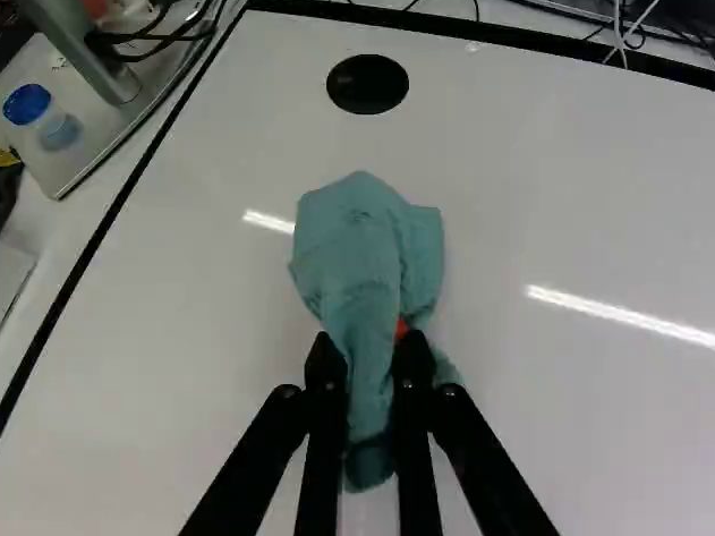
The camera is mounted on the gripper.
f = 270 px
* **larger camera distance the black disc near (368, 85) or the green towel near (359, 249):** the black disc
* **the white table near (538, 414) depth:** 17.3 centimetres
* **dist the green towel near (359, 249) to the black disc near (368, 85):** 22.8 centimetres
